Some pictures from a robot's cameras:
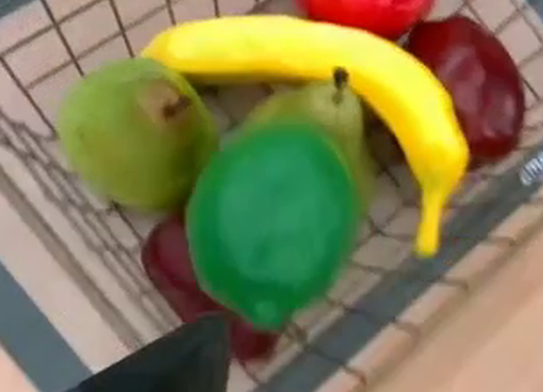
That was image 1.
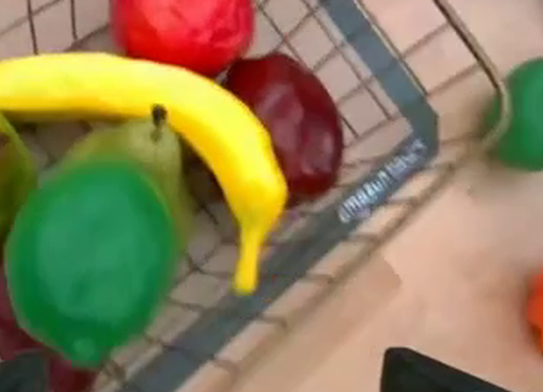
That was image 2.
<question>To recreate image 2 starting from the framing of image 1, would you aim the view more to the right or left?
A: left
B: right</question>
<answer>B</answer>
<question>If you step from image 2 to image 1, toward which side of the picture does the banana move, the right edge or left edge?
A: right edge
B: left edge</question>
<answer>A</answer>
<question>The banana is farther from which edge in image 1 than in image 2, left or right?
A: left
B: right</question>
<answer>A</answer>
